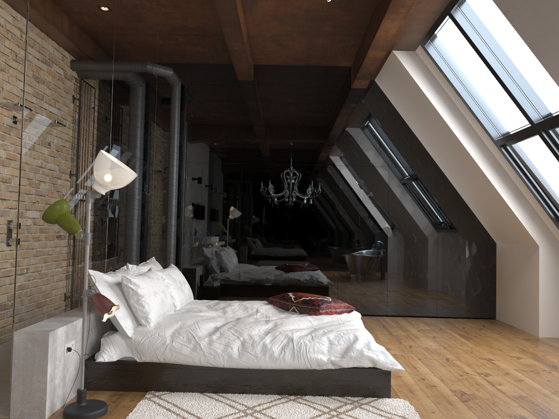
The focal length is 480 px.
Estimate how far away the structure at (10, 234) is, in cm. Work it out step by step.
Edges: (10, 219), (8, 246)
Real size ≈ 25.2 cm
Size in the image = sqrt((10 - 8)^2 + (246 - 219)^2) = 27 px
Depth = focal length * real size / size in the image = 480 * 25.2 / 27 = 448.0 cm
